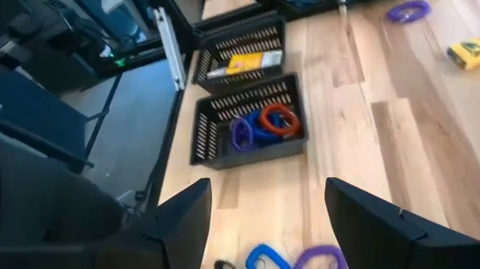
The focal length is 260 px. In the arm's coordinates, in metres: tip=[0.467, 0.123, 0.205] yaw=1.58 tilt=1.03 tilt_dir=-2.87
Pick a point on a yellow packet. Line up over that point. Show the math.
Yellow packet: pixel (476, 51)
Spot straight below the gripper: (340, 267)
Gap right in the picture ≈ 0.208 m
Gap up in the picture ≈ 0.222 m
Picture right, in the arm's axes = (cos(yaw), sin(yaw)) = (cos(1.58), sin(1.58)) = (-0.009, 1.000)
Picture up, in the arm's axes = (-sin(yaw), cos(yaw)) = (-1.000, -0.009)
Move = gap right · picture right + gap up · picture up = 0.208 · (-0.009, 1.000) + 0.222 · (-1.000, -0.009) = (-0.224, 0.206) m
Target = tip + move = (0.467, 0.123) + (-0.224, 0.206) = (0.243, 0.329) m
Distance to move = √((-0.224)² + 0.206²) = 0.304 m
Lined up to begin with (within 0.02 m)? 0.304 ≥ 0.02, so no
